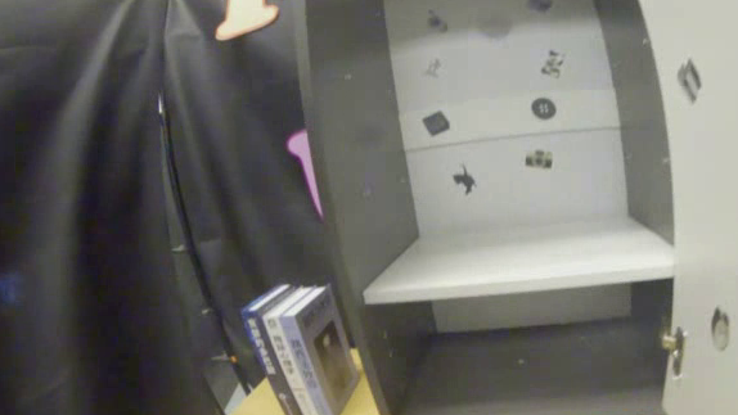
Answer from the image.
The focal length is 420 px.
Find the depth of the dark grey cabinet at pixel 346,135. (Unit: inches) Roughly 19.2 in.
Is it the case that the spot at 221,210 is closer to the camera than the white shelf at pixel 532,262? No.
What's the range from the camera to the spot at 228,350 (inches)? Roughly 41.6 in.
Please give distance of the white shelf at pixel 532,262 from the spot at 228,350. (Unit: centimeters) Roughly 92.5 cm.
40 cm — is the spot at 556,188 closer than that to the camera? No.
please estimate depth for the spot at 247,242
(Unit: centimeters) Roughly 99.1 cm.
